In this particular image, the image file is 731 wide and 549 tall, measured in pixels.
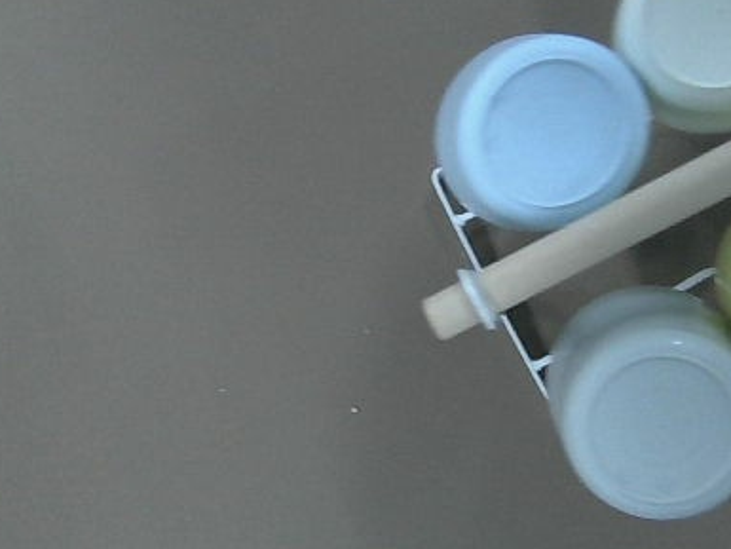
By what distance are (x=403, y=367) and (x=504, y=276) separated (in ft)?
0.590

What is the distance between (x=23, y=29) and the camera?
467 mm

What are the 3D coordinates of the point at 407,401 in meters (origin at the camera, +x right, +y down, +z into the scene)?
(0.020, 0.062, 0.428)

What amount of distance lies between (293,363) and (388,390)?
0.049 meters

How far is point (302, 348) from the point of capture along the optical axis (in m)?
0.438

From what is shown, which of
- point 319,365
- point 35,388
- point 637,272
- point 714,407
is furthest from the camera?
point 35,388

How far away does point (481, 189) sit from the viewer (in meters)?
0.274

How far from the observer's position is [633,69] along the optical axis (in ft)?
0.877

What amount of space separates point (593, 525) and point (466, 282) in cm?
20.7

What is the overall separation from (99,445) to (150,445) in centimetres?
2.8

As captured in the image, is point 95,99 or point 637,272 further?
point 95,99

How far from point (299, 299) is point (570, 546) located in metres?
0.176

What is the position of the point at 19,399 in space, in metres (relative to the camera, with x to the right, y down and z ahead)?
(-0.179, 0.065, 0.466)

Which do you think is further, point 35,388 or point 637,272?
point 35,388

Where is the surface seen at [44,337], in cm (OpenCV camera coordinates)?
(-16.6, 3.3, 46.4)

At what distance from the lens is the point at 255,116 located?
1.455 feet

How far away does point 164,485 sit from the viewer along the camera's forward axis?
450 mm

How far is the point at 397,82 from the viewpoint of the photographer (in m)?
0.430

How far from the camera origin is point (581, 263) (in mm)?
253

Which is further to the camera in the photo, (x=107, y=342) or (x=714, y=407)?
(x=107, y=342)

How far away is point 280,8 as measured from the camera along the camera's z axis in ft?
1.450

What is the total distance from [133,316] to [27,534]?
128mm

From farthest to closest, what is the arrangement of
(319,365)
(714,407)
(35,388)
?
(35,388), (319,365), (714,407)
